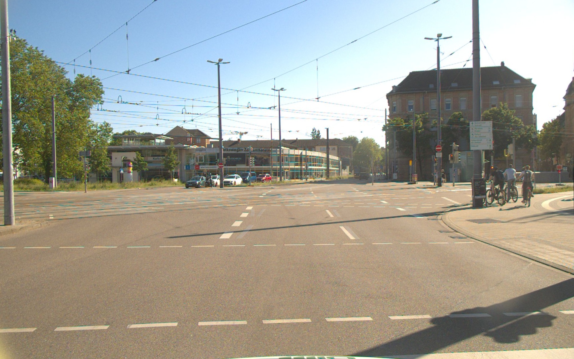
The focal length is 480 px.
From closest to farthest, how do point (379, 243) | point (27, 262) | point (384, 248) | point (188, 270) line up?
point (188, 270) → point (27, 262) → point (384, 248) → point (379, 243)

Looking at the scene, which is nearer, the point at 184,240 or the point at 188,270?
the point at 188,270

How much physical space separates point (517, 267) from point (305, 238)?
16.9 ft

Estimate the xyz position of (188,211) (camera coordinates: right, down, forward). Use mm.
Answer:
(-4291, 1367, 20059)

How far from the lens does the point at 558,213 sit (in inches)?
660

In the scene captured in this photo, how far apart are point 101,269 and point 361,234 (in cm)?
717

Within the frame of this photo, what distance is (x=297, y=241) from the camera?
37.9 ft

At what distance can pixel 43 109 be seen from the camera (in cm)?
6324

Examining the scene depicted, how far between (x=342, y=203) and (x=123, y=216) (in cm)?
1090

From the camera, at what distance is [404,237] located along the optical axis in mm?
12417

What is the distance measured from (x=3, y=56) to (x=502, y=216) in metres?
16.4

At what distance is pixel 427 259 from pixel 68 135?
233ft

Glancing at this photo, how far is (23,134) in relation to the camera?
6180 cm

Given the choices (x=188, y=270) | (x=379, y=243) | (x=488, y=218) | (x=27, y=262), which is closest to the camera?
(x=188, y=270)

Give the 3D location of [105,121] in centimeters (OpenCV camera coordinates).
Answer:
(-3054, -856, 7929)

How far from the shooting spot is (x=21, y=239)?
11680 mm

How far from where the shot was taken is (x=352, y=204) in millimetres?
23472

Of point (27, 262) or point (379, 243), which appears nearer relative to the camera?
point (27, 262)

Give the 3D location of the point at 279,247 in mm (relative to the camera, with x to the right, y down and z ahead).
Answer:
(-279, 1492, 10695)

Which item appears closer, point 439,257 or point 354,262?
point 354,262

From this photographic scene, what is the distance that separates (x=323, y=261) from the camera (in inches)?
351

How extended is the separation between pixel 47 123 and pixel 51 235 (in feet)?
192

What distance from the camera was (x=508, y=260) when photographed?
912 centimetres
